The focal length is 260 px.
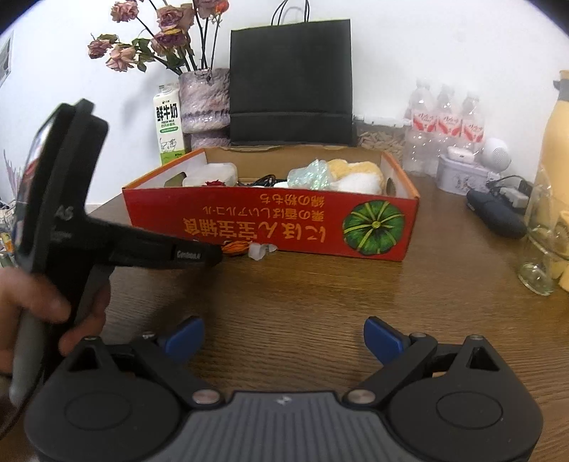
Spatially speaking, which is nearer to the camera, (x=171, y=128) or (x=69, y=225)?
(x=69, y=225)

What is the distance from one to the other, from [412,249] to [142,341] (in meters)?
0.28

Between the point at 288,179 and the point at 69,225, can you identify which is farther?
the point at 288,179

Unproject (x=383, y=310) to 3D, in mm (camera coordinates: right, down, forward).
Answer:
(80, 43, 201)

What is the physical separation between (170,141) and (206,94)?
17.0 cm

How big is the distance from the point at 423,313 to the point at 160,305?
0.734ft

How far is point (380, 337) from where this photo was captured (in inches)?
4.43

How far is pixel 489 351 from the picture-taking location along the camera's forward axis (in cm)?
6.7

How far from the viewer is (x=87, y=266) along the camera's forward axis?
116 mm

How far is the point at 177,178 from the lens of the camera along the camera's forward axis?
38.1cm

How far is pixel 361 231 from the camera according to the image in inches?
9.49

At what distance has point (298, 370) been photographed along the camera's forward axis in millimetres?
160

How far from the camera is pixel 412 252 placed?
0.27 metres

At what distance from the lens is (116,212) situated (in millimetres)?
403

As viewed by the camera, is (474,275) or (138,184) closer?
(474,275)

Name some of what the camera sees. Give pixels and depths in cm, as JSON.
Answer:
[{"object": "candy", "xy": [237, 247], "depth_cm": 26.8}]

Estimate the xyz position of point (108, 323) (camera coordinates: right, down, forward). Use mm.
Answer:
(-155, 59, 190)

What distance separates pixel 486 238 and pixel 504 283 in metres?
0.10
